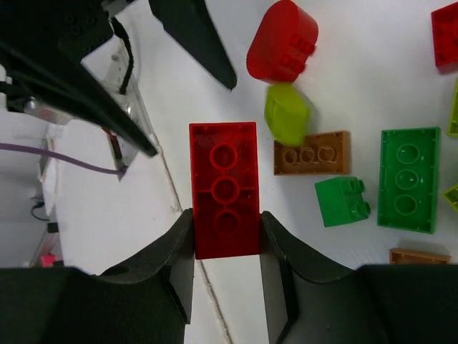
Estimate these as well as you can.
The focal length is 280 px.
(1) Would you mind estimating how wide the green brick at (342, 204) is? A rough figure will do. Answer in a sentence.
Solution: The green brick at (342, 204) has a width of 1 inch.
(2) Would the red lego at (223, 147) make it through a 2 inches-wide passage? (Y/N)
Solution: Y.
